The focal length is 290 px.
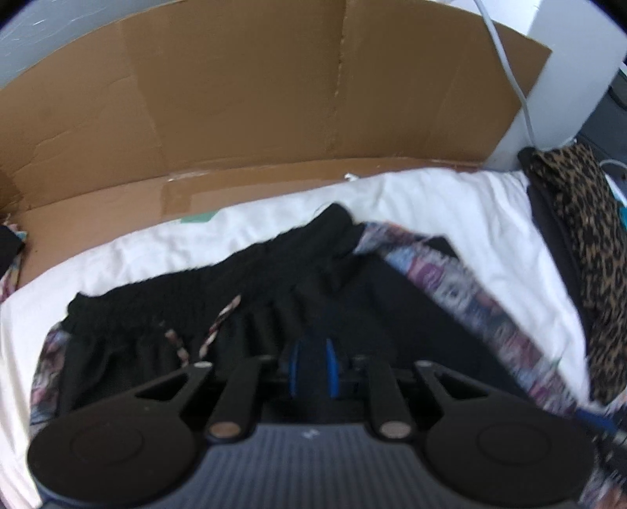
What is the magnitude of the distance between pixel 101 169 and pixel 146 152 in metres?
0.074

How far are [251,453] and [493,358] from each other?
0.216 m

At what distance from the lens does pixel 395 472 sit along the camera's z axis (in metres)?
0.047

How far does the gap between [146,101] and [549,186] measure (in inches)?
18.58

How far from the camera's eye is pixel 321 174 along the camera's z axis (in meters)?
0.324

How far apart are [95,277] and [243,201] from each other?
0.180m

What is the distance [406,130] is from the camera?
11.76 inches

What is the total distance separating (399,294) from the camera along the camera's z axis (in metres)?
0.204

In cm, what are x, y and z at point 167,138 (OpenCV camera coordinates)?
(-16.2, -15.3, 26.9)

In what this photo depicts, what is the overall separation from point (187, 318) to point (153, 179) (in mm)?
217

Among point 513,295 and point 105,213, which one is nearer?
point 513,295

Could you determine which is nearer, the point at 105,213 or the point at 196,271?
the point at 196,271

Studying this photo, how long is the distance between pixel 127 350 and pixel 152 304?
0.041 m

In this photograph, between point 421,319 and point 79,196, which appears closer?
point 421,319

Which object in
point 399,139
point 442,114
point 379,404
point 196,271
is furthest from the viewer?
point 399,139

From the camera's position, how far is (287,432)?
0.201 feet

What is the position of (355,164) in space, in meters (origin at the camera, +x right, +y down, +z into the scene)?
(0.054, -0.134, 0.333)

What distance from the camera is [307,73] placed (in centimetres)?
22.4

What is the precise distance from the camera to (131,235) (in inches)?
9.93

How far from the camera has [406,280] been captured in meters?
0.206

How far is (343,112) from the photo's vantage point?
27.3 centimetres

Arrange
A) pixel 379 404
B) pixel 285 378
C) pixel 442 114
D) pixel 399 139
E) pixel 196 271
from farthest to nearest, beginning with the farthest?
pixel 399 139 → pixel 442 114 → pixel 196 271 → pixel 285 378 → pixel 379 404

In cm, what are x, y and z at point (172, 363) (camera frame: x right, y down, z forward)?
(-9.7, 6.2, 17.8)
